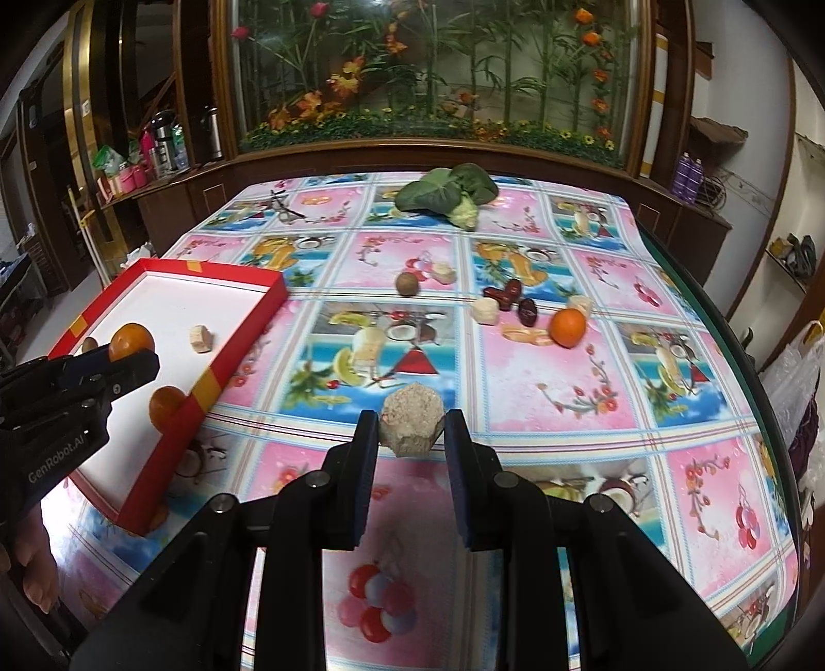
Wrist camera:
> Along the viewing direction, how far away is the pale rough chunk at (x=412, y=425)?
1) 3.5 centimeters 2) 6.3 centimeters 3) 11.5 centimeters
3
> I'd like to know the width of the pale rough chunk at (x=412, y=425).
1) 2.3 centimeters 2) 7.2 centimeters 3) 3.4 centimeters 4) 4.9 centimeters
1
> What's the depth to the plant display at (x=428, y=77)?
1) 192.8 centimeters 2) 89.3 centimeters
2
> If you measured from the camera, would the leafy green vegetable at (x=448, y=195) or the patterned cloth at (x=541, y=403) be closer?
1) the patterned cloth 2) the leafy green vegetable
1
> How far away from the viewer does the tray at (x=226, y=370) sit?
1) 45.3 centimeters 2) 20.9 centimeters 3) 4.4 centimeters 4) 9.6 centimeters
2
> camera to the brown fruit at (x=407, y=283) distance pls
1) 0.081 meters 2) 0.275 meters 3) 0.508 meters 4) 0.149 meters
2
